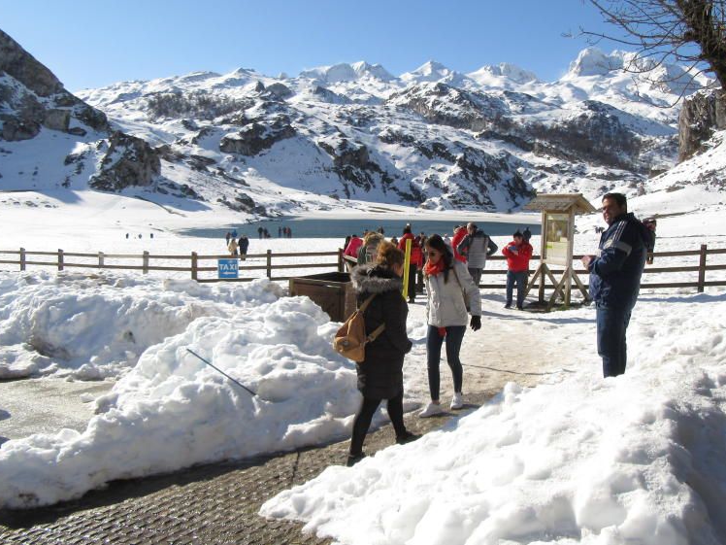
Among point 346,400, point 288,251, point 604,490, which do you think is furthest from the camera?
point 288,251

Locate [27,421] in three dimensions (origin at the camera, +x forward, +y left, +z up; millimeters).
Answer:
(6748, 3531, -1567)

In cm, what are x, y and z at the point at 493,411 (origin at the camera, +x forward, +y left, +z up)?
(393, -84, -89)

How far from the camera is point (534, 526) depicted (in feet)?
8.68

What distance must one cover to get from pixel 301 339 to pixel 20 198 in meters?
72.0

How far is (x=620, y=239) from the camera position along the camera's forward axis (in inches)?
184

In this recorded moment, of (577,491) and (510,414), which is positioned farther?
(510,414)

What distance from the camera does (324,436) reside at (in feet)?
18.1

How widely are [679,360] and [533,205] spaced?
303 inches

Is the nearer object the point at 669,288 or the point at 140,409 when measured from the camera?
the point at 140,409

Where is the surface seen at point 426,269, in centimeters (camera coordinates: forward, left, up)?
(577, -60, 3)

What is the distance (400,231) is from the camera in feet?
198

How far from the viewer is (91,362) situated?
28.8ft

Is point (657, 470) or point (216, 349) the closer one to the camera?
point (657, 470)

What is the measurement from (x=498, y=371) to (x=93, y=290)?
680 centimetres

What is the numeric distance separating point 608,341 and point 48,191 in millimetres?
84837

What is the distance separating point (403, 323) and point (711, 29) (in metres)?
3.49

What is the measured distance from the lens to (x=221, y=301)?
1095cm

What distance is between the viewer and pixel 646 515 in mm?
2457

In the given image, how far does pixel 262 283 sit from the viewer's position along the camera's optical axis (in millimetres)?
11573

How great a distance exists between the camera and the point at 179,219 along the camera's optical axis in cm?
6952

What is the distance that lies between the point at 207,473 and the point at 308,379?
58.9 inches

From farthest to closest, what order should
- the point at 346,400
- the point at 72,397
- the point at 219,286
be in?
the point at 219,286 > the point at 72,397 > the point at 346,400
